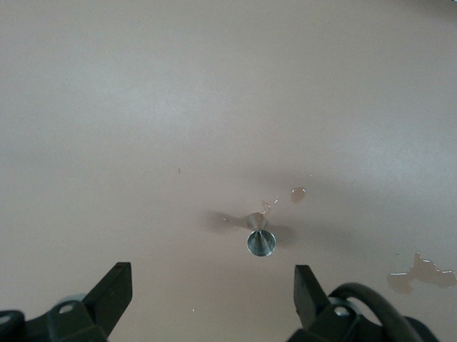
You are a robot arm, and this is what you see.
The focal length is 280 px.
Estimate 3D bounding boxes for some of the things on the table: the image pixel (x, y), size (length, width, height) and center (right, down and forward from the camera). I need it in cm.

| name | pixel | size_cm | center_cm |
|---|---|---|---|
| silver metal jigger | [260, 242] | [4.4, 4.3, 11.7] | [5.8, 11.7, 51.9] |

